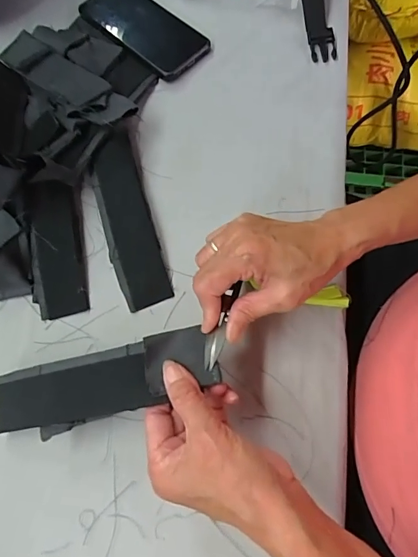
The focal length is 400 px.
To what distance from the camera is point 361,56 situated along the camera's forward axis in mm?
814

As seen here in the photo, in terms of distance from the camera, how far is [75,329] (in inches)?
15.27

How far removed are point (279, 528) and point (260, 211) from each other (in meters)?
0.259

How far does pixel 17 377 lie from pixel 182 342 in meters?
0.147

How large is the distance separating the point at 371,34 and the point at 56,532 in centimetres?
94.4

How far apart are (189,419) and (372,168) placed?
98.7 cm

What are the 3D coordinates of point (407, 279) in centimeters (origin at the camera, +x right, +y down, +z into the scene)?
(20.8, -0.2, 42.8)

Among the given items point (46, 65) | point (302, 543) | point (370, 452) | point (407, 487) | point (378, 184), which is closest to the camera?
point (302, 543)

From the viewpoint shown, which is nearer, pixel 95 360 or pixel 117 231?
pixel 95 360

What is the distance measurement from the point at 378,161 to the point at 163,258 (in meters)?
0.876

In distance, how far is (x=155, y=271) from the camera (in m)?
0.390

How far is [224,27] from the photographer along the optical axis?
1.477 feet

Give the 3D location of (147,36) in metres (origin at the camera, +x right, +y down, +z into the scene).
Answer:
(-0.074, -0.290, 0.445)

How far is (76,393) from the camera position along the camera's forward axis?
1.084 ft

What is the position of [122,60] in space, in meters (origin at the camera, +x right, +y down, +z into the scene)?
(-0.100, -0.252, 0.433)

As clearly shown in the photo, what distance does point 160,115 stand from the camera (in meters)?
0.436

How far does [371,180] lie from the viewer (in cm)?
107.3

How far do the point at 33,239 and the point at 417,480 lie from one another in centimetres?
37.4

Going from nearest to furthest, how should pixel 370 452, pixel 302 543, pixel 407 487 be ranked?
1. pixel 302 543
2. pixel 407 487
3. pixel 370 452

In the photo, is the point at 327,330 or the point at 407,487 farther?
the point at 327,330

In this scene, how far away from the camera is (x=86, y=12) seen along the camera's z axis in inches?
17.83

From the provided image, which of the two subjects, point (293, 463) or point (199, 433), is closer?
point (199, 433)

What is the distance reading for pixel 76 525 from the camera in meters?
0.354
